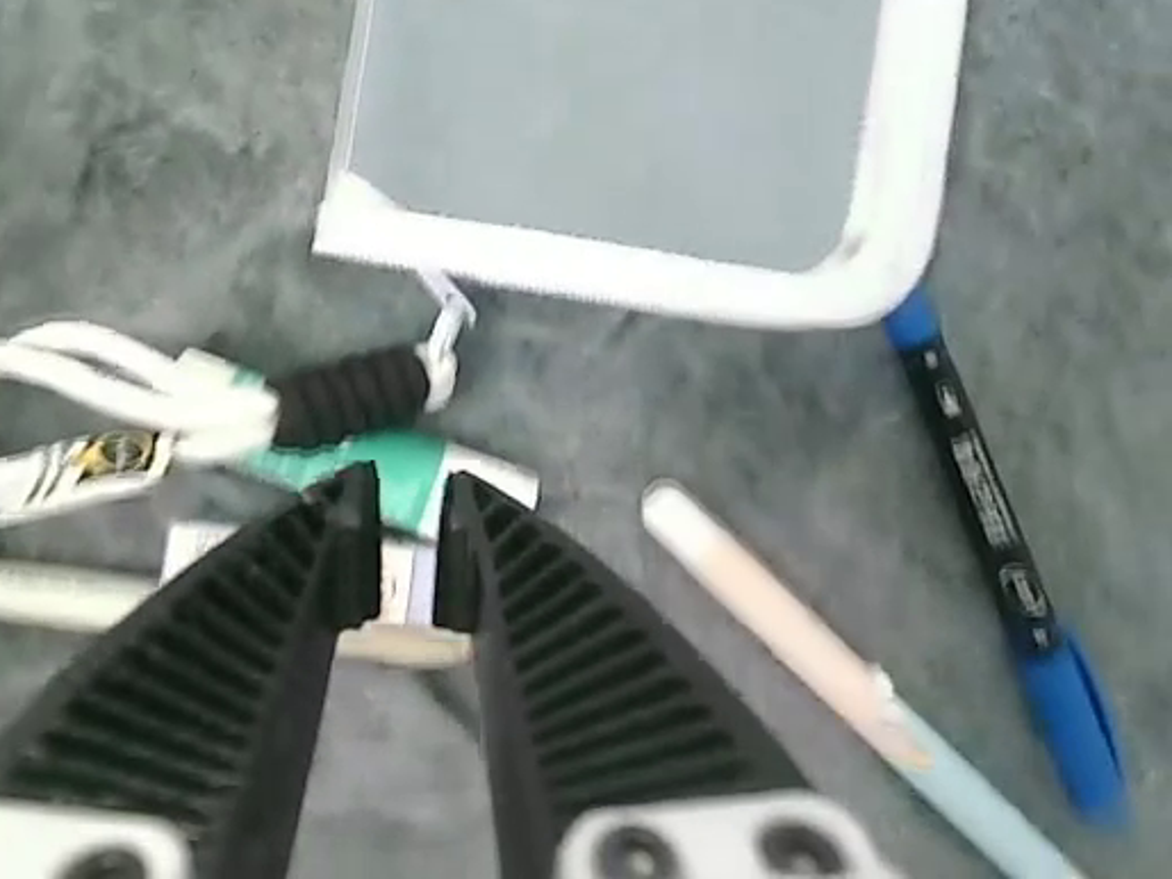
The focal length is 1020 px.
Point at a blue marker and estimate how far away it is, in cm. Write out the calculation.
Position in the image: (1002, 563)
Edges: (905, 303), (1113, 825)
Span in pixels = √((1113 - 905)² + (825 - 303)²) = 562 px
Real span ≈ 13.1 cm
Depth = focal length × real span / span in pixels = 1020 × 13.1 / 562 = 23.8 cm
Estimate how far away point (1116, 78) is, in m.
0.236
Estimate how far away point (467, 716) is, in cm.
23.0
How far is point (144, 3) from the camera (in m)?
0.229
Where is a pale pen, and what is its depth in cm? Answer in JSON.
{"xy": [809, 663], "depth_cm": 22.6}
